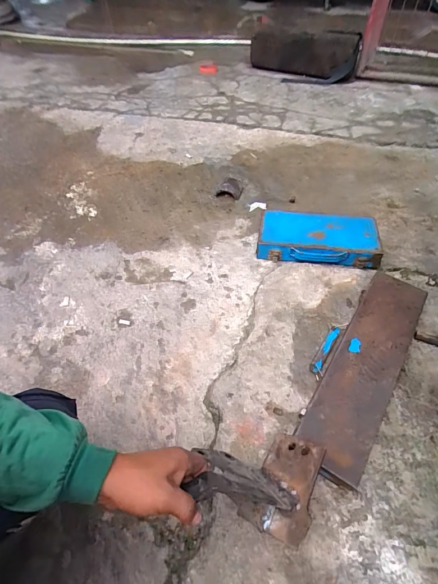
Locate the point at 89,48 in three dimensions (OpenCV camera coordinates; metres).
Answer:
(-0.871, -1.637, 2.296)

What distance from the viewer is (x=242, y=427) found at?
0.596 m

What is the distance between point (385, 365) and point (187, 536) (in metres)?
0.438

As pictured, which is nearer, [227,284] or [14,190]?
[227,284]

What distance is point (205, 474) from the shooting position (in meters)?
0.422

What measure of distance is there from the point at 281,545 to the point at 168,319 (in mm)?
475

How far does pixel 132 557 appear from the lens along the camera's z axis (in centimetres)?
52.2

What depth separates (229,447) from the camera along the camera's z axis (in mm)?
577

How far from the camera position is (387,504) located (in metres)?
0.528

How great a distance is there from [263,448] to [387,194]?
92.0cm

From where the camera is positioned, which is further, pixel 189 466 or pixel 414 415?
pixel 414 415

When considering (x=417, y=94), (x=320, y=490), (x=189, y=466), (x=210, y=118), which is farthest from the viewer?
(x=417, y=94)

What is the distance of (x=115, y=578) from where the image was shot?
0.508 meters

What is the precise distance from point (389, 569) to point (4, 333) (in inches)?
33.80

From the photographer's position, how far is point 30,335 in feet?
2.592

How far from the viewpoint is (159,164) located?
1243mm

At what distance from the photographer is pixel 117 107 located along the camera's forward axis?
1.620 m

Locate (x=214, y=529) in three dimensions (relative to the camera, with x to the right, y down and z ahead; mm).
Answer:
(-7, 369, 529)

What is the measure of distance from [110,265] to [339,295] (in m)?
0.590

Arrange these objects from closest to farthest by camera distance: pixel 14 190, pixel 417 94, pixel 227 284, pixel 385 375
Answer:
pixel 385 375, pixel 227 284, pixel 14 190, pixel 417 94

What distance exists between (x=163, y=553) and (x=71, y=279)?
0.651 m

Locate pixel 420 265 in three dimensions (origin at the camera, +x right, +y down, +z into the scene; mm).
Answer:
(526, -70, 890)

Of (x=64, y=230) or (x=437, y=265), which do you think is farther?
(x=64, y=230)
